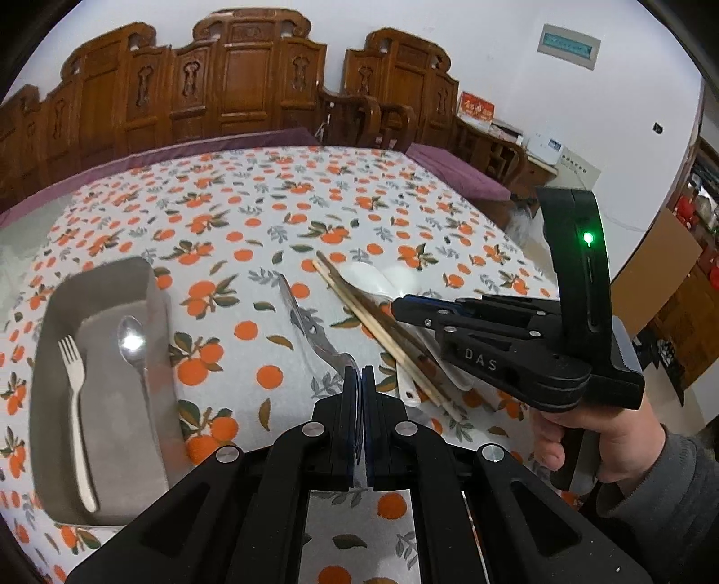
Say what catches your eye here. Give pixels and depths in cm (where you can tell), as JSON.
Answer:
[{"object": "fork", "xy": [76, 425]}, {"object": "grey tray", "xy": [153, 315], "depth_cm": 16.7}]

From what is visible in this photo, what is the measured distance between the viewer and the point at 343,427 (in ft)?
0.27

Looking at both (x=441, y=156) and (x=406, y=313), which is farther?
(x=441, y=156)

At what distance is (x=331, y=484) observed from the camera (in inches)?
2.58

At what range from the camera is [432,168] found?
90.5cm

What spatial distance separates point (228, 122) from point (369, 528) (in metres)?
1.31

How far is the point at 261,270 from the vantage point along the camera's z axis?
0.901 ft

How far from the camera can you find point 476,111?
4.204ft

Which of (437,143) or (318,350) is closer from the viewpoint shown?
(318,350)

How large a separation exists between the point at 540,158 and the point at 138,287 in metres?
1.98

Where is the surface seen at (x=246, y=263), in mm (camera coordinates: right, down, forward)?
(-120, -45, 276)

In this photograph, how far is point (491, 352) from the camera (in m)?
0.12

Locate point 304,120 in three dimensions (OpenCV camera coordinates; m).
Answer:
(-0.245, -0.832, 1.024)

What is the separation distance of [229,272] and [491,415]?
0.958ft

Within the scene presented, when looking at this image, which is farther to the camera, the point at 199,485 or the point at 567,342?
the point at 567,342

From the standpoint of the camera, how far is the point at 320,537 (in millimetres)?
129

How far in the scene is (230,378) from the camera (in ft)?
0.63

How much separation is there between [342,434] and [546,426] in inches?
5.68
